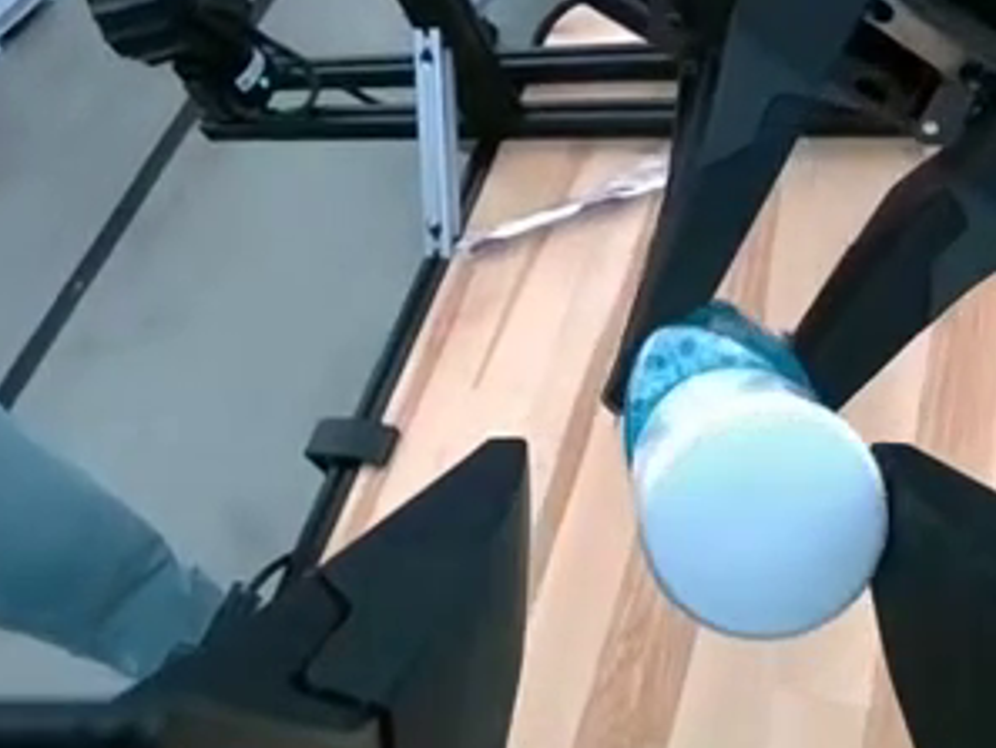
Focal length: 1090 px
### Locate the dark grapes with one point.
not in frame

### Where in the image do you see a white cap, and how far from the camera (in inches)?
x=759, y=508, 4 inches

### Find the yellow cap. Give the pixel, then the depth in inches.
not in frame

